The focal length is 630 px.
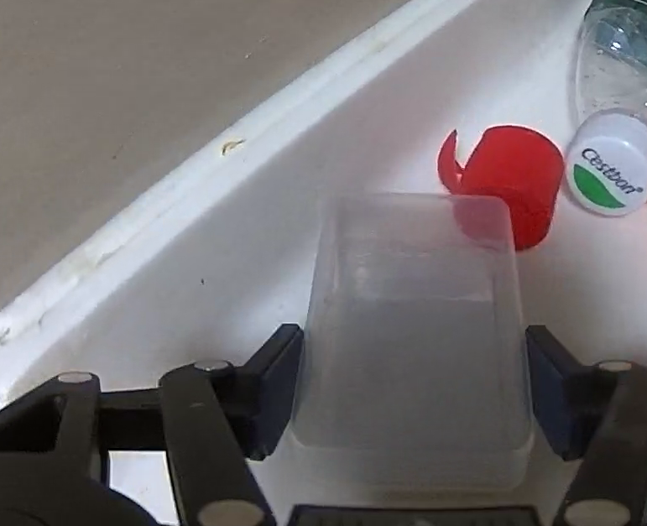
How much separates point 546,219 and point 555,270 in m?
0.017

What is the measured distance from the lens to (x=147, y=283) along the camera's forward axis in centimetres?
14.7

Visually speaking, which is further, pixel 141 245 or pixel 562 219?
pixel 562 219

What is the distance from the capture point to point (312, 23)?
170 mm

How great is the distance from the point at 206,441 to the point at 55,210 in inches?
3.03

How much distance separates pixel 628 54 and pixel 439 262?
171 mm

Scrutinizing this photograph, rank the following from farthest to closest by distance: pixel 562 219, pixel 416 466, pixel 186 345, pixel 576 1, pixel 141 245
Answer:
pixel 576 1 > pixel 562 219 > pixel 186 345 > pixel 141 245 > pixel 416 466

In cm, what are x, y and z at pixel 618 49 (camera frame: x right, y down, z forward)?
(13.1, -9.4, 24.6)

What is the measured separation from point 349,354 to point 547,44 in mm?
199

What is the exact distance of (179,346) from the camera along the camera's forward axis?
164 mm

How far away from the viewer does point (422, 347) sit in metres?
0.137

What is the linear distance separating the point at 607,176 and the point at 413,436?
0.371ft

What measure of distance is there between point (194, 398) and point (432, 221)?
0.082m

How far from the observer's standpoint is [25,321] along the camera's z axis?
13.3cm

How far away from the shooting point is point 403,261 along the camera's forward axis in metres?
0.151

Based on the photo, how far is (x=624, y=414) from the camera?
0.263 feet

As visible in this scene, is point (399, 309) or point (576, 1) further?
point (576, 1)

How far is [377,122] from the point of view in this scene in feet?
0.632

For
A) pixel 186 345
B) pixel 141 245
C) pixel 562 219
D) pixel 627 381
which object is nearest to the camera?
pixel 627 381

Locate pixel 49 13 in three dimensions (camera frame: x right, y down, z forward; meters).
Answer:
(-0.057, -0.048, 0.111)

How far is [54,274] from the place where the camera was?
139mm

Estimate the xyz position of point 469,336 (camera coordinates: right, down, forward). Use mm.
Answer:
(32, 17, 136)
